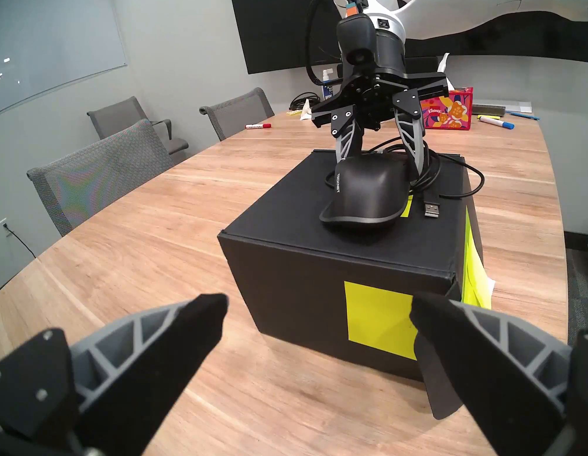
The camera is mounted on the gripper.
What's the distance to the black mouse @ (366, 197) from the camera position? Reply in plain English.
22.4 cm.

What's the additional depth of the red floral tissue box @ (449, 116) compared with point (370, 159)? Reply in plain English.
Looks like 58.1 cm.

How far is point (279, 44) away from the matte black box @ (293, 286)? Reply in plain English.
That's roughly 151.1 cm.

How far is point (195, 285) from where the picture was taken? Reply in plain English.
That's 45.7 cm.

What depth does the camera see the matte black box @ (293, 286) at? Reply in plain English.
Looks like 25.9 cm.

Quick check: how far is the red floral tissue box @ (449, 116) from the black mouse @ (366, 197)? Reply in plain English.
81.9 cm or so.

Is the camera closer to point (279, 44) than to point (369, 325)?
No

